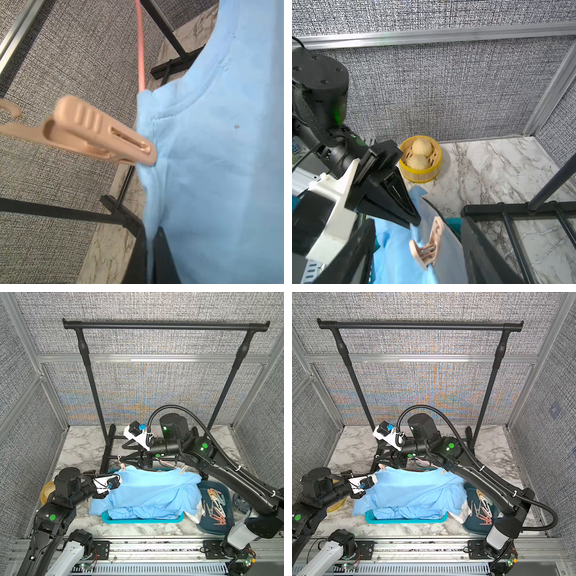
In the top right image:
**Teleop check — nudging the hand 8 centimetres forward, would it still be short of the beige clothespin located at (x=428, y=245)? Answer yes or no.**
No

